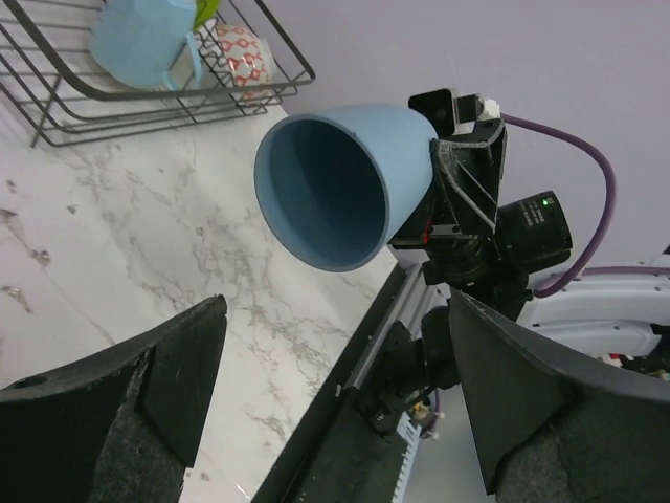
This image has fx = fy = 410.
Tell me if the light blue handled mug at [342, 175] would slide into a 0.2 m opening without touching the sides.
yep
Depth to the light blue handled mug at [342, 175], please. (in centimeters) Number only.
25.3
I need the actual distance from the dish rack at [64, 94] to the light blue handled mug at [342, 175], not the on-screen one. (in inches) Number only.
13.7
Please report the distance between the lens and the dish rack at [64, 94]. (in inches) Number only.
16.4
